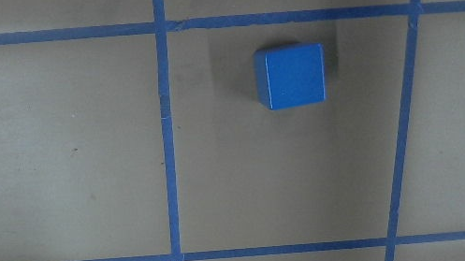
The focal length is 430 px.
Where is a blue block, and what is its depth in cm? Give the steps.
Position in the image: (290, 70)
Opposite edges: (256, 81), (323, 71)
Span in pixels = √((323 − 256)² + (81 − 71)²) = 68 px
Actual span ≈ 5.9 cm
Distance from the camera = focal length × actual span ÷ span in pixels = 430 × 5.9 ÷ 68 = 37.3 cm
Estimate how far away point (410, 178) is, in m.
0.454
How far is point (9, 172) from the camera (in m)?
0.437
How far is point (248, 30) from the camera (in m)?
0.402
